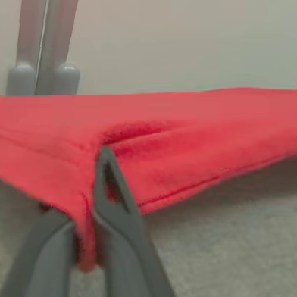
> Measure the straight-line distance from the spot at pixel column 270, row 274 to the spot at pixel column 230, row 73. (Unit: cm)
Approximately 52.4 cm
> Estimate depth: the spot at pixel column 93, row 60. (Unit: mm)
Approximately 499 mm
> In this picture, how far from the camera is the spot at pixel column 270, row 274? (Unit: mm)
Approximately 149 mm
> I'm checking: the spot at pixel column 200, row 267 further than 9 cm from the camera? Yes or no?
Yes
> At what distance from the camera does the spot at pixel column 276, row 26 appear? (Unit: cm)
Approximately 61.1 cm
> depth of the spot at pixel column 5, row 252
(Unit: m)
Approximately 0.117 m
